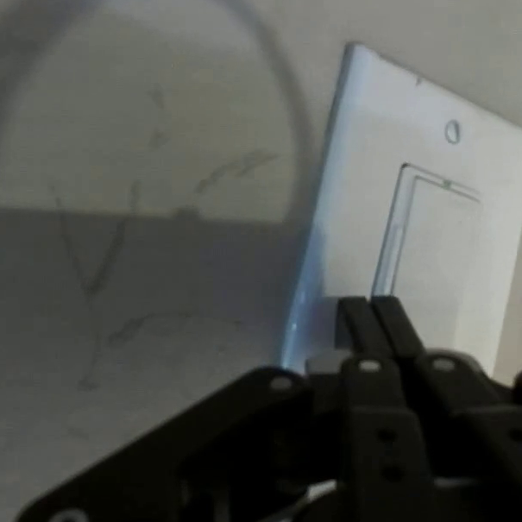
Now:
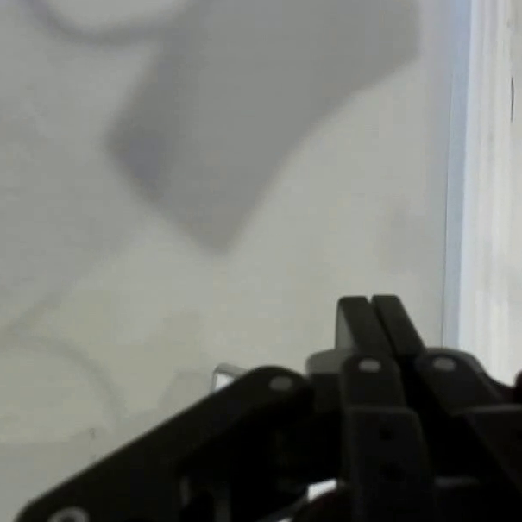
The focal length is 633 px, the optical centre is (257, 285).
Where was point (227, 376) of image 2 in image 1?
[371, 53]
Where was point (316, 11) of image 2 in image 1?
out of view
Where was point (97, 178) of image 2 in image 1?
out of view
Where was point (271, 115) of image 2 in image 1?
out of view
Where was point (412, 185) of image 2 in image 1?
out of view
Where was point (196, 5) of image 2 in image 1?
out of view
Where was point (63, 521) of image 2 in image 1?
on the gripper
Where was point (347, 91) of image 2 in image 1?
out of view
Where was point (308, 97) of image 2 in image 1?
out of view
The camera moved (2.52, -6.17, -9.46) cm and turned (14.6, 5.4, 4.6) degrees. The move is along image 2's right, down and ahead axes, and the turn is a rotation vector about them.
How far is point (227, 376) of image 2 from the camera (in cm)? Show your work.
Same point in image 1: (371, 53)
Lens distortion: small
Without the rotation = (371, 53) rotated by (-14.6, -5.4, -4.6) degrees = (294, 220)
Disparity in y = 220 − 376 = -156 px
Pixels from centre = 220 − 285 = -65 px
Depth = (focal length × move down − pixels from centre × move ahead) / disparity = (633 × (-6.17) − (-65) × (-9.46)) / (-156) = (-3905.61 − 614.9) / (-156) = -4520.51 / (-156) = 29.0 cm
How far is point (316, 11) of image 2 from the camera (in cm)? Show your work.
Same point in image 1: out of view, so can't triangulate
Depth by eye ≈ 36.0 cm
